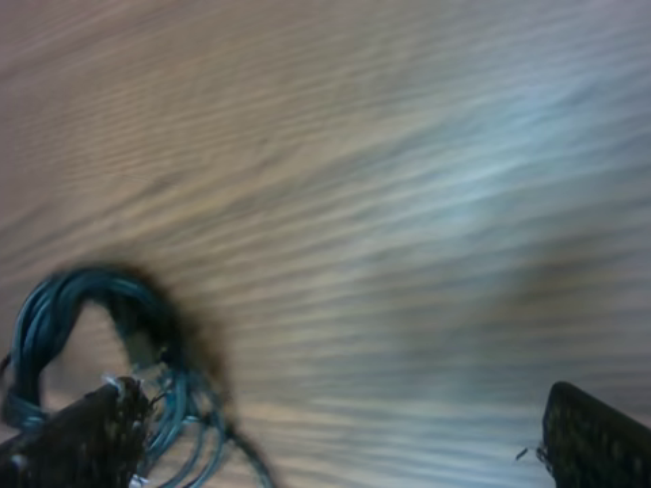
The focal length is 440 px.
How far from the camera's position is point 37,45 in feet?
0.915

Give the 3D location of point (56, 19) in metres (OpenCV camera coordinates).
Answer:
(-0.161, -0.135, 0.271)

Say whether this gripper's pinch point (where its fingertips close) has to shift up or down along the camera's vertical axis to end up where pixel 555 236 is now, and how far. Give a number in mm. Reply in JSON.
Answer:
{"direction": "up", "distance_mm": 37}

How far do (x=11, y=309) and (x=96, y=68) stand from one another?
0.560 ft

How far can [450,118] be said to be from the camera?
178 mm

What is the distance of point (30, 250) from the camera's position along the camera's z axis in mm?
292

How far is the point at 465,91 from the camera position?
0.175 metres

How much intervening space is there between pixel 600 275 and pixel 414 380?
0.282ft

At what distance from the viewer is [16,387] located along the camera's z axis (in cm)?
26.9

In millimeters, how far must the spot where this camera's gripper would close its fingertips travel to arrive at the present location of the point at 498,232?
108

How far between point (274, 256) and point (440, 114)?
0.330ft

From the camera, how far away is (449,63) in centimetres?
17.7

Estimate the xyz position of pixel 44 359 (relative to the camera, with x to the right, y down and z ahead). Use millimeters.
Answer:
(-172, 71, 277)

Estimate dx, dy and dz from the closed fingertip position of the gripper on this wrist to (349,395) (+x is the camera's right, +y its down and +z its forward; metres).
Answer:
(0.006, 0.036, 0.109)

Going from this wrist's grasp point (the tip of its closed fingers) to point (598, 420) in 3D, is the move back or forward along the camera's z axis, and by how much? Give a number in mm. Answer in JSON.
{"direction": "back", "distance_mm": 21}

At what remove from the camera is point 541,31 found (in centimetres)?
16.2

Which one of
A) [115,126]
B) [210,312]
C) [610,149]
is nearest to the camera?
[610,149]

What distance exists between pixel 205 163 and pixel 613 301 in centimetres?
19.5

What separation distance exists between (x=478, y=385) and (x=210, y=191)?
0.518 feet

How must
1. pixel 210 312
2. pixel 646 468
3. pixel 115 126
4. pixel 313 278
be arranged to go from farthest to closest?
pixel 115 126 > pixel 210 312 > pixel 313 278 > pixel 646 468

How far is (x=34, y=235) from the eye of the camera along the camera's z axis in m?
0.290

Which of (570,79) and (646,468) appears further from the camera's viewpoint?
(570,79)

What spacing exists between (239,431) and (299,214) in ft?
0.388

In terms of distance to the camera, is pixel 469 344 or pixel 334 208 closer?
pixel 469 344

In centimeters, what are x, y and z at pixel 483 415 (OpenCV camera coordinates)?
(6.6, 7.1, 17.9)

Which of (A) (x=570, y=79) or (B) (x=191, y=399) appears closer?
(A) (x=570, y=79)

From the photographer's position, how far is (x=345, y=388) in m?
0.205
